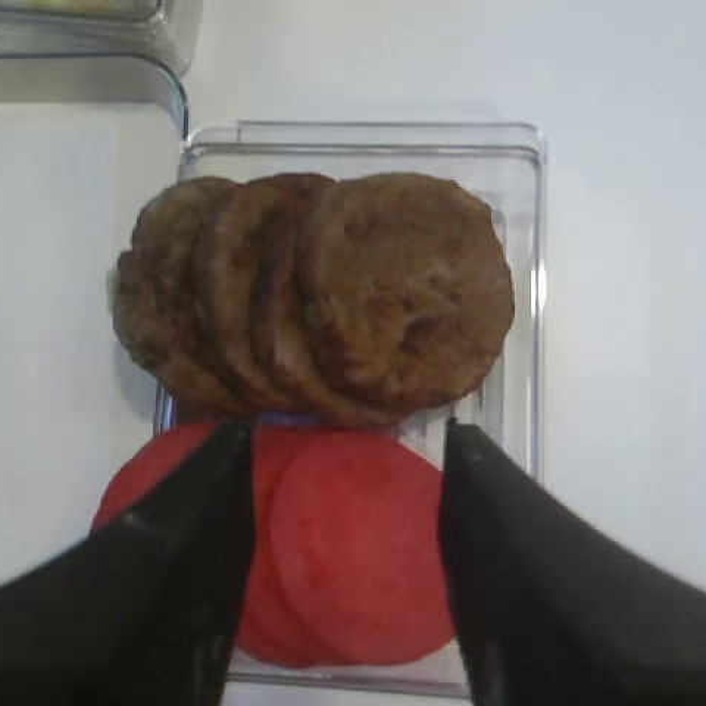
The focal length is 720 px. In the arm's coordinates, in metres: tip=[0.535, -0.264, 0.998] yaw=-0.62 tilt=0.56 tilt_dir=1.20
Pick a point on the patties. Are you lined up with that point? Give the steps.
Patties: pixel (316, 289)
Where the gripper would land: (406, 484)
Offset right in the picture ~ -0.025 m
Offset up in the picture ~ 0.064 m
Picture right, in the arm's axes = (cos(yaw), sin(yaw)) = (cos(-0.62), sin(-0.62)) = (0.814, -0.581)
Picture up, in the arm's axes = (-sin(yaw), cos(yaw)) = (0.581, 0.814)
Move = offset right * picture right + offset up * picture up = -0.025 * (0.814, -0.581) + 0.064 * (0.581, 0.814) = (0.017, 0.067) m
New position = tip + move = (0.535, -0.264) + (0.017, 0.067) = (0.552, -0.197) m
Length of the move = sqrt(0.017**2 + 0.067**2) = 0.069 m
Lined up (within 0.02 m)? 0.069 >= 0.02, so no
